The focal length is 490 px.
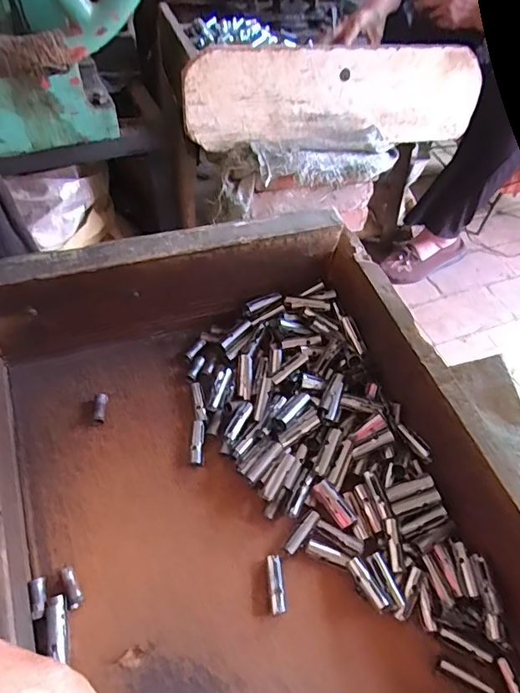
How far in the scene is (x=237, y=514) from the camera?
14.85 inches

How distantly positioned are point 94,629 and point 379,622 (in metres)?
0.19

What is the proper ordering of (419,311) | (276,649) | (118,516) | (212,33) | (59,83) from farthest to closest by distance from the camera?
(419,311)
(212,33)
(59,83)
(118,516)
(276,649)

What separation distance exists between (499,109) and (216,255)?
772 mm

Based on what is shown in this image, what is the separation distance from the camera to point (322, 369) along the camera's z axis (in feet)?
1.37

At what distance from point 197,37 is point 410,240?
65.3cm

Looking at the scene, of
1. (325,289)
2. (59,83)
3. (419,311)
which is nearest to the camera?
(325,289)

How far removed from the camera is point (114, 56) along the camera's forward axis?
0.86 meters

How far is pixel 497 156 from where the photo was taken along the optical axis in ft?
3.19

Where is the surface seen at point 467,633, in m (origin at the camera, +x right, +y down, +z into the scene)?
(0.143, 0.198, 0.339)

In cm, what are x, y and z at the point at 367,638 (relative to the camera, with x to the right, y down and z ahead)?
(7.4, 20.0, 33.7)

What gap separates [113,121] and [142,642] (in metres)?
0.69

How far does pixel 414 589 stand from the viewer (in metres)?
0.35

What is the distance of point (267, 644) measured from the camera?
329 millimetres

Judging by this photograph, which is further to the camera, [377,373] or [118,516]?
[377,373]

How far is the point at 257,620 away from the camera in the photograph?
0.34 meters

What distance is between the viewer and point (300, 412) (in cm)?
39.1

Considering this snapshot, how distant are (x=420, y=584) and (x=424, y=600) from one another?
12 mm

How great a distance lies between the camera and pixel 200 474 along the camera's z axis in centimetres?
39.2

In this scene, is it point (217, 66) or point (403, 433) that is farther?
point (217, 66)

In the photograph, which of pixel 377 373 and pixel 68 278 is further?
pixel 377 373

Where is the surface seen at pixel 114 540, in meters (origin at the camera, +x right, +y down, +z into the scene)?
(-0.106, 0.142, 0.359)

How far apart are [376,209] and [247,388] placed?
0.86m
